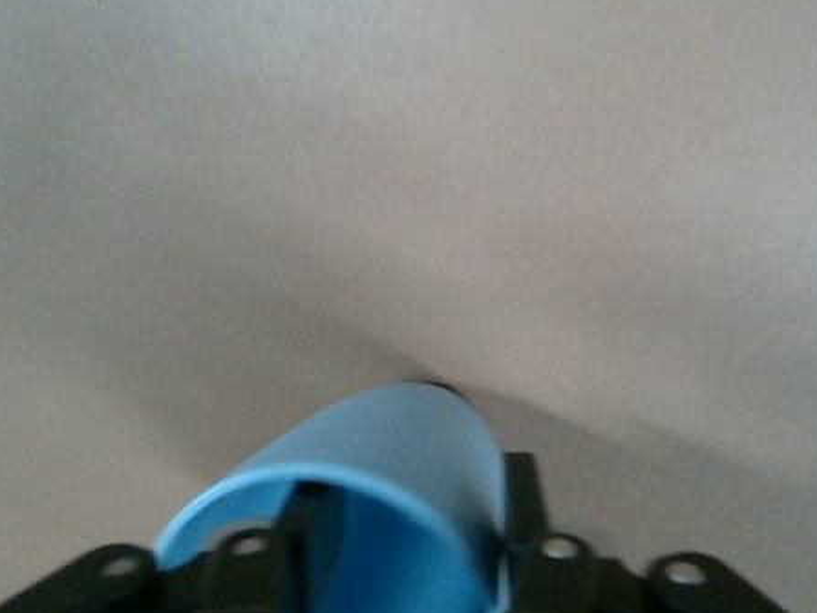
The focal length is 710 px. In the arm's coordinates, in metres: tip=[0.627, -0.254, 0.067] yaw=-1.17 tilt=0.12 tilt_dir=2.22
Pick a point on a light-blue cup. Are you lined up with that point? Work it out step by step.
Light-blue cup: pixel (388, 482)
Where the gripper would land: (457, 423)
Gap right in the picture ≈ -0.002 m
Gap up in the picture ≈ 0.019 m (measured parallel to the ground, though from here the point appears below the landing spot)
Picture right, in the arm's axes = (cos(yaw), sin(yaw)) = (cos(-1.17), sin(-1.17)) = (0.390, -0.921)
Picture up, in the arm's axes = (-sin(yaw), cos(yaw)) = (0.921, 0.390)
Move = gap right × picture right + gap up × picture up = -0.002 × (0.390, -0.921) + 0.019 × (0.921, 0.390) = (0.017, 0.009) m
New position = tip + move = (0.627, -0.254) + (0.017, 0.009) = (0.644, -0.245) m
Length of the move = √(0.017² + 0.009²) = 0.019 m
Lined up (within 0.02 m)? 0.019 < 0.02, so yes
